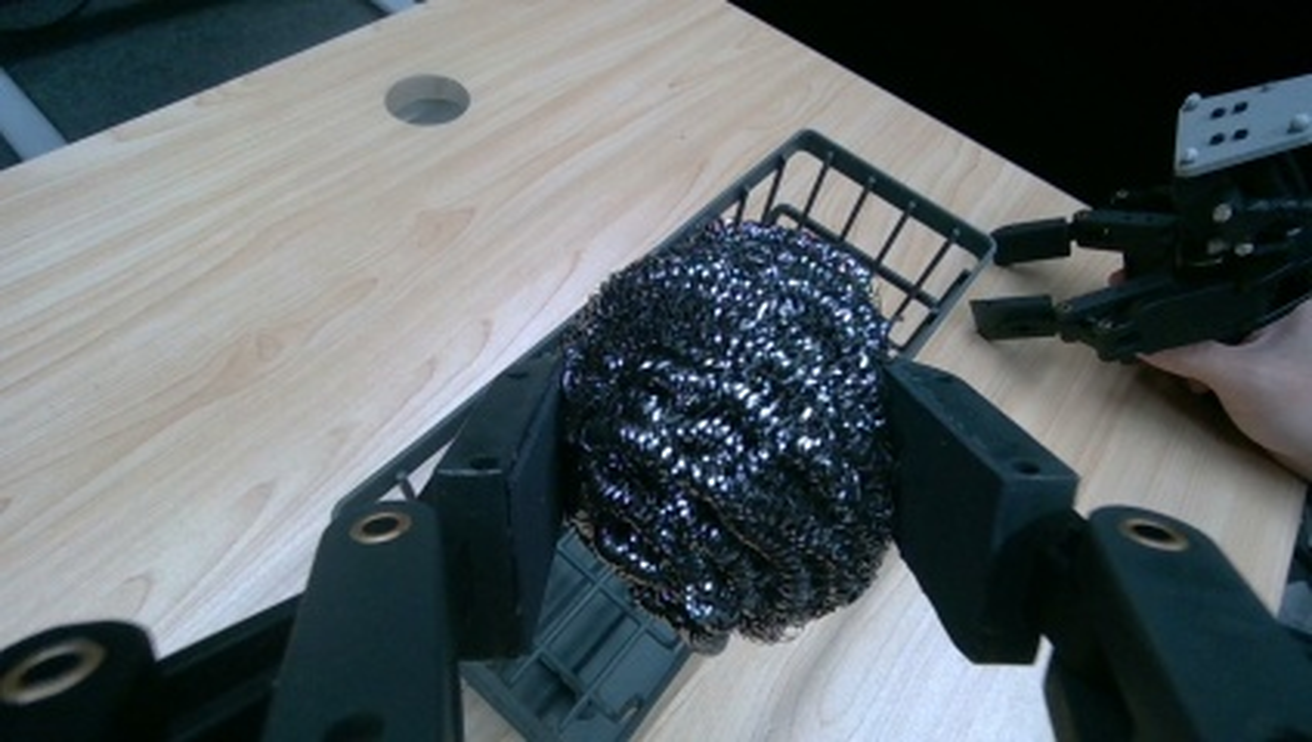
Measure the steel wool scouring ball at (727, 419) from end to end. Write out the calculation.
True span ≈ 6.2 cm
Edges: (723, 223), (733, 631)
Span in the image = √((733 - 723)² + (631 - 223)²) = 408 px
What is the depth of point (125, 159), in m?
0.350
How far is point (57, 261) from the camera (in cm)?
31.1
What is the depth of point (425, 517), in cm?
7.0
